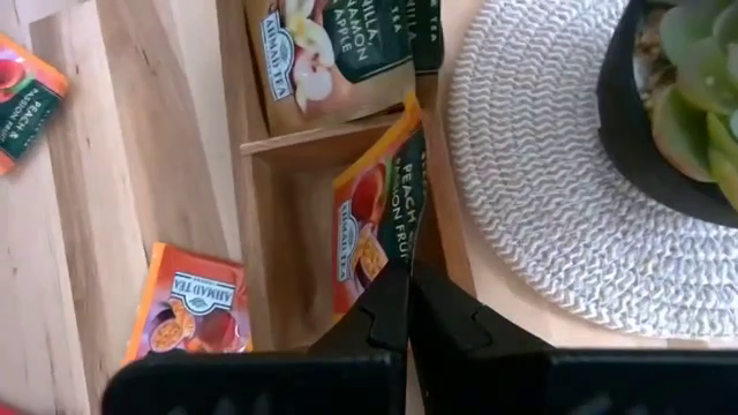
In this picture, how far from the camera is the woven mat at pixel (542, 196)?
16.2cm
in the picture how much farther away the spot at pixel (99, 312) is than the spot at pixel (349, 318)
11.9cm
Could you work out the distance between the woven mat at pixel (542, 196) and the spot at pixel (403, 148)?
8.1cm
